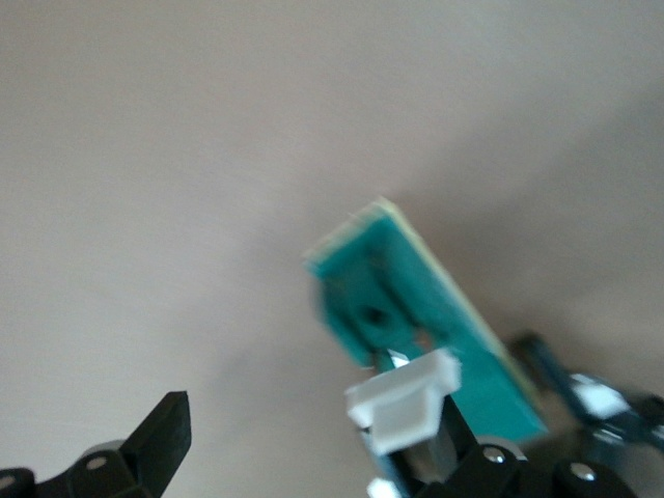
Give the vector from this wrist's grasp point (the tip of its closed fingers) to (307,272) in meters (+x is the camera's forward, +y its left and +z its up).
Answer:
(0.040, 0.003, 0.049)

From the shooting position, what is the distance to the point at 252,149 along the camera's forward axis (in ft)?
0.625

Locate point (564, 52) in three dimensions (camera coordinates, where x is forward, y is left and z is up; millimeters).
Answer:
(152, -88, 76)

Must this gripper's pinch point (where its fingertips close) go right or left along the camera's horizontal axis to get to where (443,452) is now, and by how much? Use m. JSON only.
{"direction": "right", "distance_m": 0.045}

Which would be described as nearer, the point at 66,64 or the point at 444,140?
the point at 444,140

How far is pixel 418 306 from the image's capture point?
5.87 inches

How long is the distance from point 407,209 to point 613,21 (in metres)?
0.102

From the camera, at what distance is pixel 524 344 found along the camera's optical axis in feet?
0.629

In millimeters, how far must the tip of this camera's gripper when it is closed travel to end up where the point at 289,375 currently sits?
65

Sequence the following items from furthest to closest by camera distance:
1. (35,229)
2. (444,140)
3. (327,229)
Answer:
(35,229), (327,229), (444,140)

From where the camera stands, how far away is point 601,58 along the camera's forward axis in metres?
0.150

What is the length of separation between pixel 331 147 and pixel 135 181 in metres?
0.107

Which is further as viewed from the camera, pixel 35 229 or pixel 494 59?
pixel 35 229

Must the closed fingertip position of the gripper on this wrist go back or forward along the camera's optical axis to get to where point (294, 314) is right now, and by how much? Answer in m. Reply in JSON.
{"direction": "forward", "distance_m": 0.050}

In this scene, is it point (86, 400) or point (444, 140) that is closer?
point (444, 140)

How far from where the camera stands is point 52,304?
0.249 m

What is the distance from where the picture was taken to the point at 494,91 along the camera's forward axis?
162mm

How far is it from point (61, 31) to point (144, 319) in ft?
0.506

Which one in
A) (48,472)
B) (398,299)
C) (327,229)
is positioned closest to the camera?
(398,299)

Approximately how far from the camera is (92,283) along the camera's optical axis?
0.776 feet

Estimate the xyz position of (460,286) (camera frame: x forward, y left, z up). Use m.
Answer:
(0.190, -0.059, -0.017)

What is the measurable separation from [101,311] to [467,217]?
0.217 metres

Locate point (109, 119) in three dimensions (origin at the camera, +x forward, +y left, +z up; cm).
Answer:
(20.1, 11.4, 6.6)

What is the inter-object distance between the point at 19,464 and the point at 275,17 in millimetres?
365

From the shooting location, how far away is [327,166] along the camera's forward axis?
0.608ft

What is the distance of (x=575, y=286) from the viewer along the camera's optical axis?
17.8cm

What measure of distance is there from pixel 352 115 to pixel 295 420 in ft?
0.568
